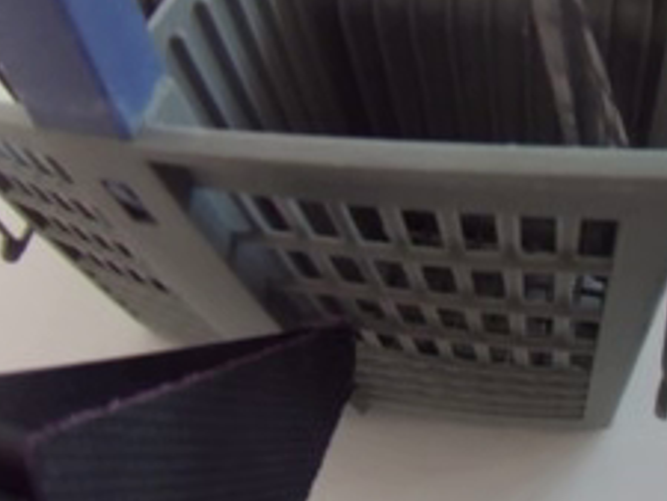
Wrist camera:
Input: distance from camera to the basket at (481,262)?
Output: The camera is 8.6 cm from the basket at (481,262).
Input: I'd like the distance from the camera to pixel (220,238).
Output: 10.3 cm from the camera.
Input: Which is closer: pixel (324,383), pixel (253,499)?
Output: The closer one is pixel (253,499).
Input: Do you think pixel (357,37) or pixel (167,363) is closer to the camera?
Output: Pixel (167,363) is closest.
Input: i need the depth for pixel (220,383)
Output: The depth is 7.5 cm.
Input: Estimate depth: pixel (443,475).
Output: The depth is 16.3 cm.
